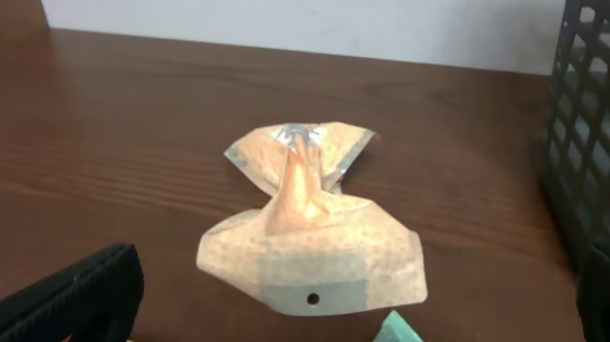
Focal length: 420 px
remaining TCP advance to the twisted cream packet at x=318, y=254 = 13 cm
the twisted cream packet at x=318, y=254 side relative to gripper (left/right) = Left
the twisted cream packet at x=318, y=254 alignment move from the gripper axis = Left 1 cm, down 12 cm
